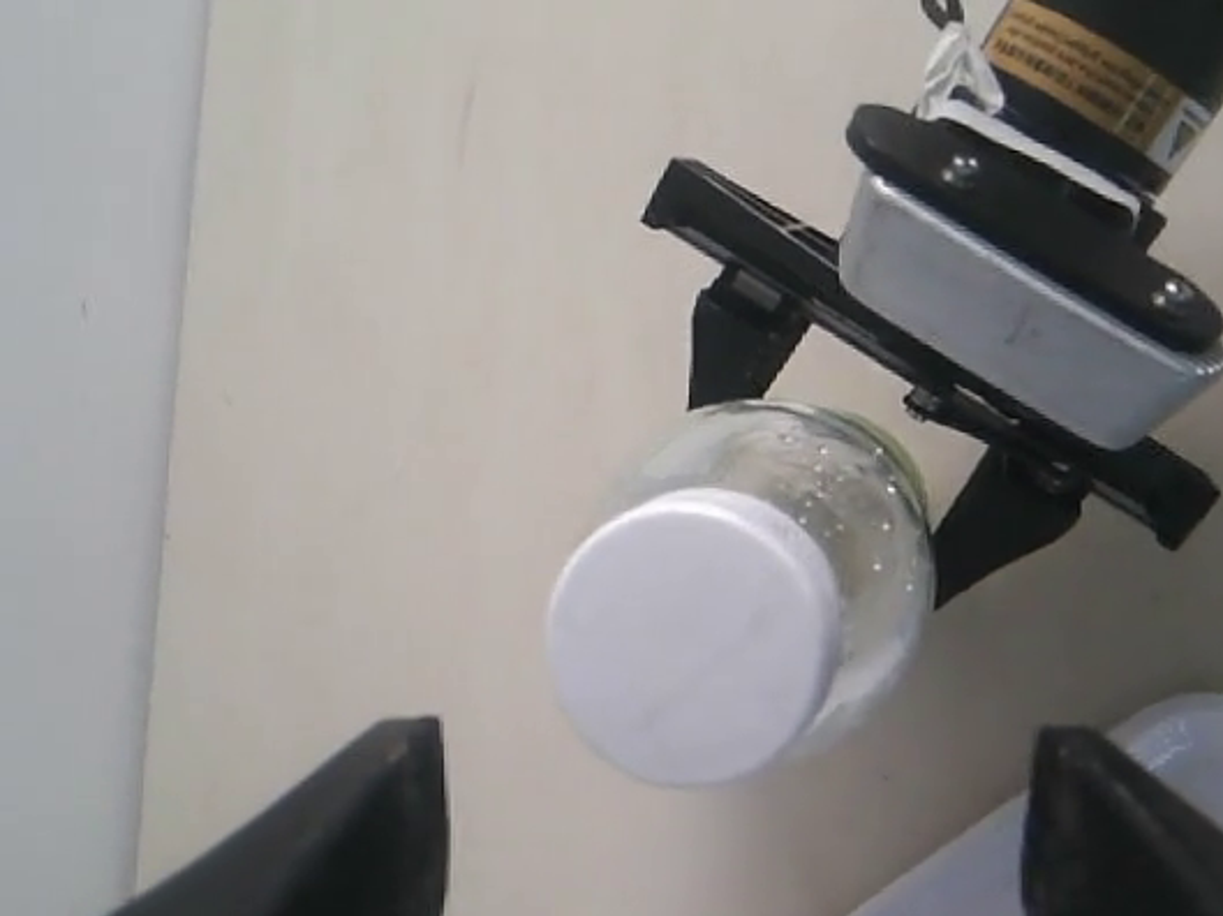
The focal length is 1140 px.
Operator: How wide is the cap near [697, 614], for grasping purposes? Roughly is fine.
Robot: About 4 cm across.
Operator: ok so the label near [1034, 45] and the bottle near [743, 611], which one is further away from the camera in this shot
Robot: The label sits farther back.
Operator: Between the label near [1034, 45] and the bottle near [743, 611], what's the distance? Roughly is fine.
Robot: It comes to 17 cm.
